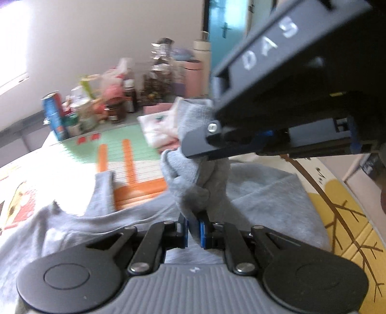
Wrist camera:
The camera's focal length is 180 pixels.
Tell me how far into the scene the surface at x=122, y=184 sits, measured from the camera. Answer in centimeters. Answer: 37.6 cm.
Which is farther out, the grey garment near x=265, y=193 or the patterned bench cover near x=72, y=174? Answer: The patterned bench cover.
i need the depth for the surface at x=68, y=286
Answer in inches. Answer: 1.6 in.
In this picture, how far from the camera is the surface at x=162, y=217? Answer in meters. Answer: 0.295 m.
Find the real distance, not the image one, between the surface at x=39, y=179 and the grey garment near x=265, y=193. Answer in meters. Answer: 0.570 m.
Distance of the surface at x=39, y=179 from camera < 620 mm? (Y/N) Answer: Y.
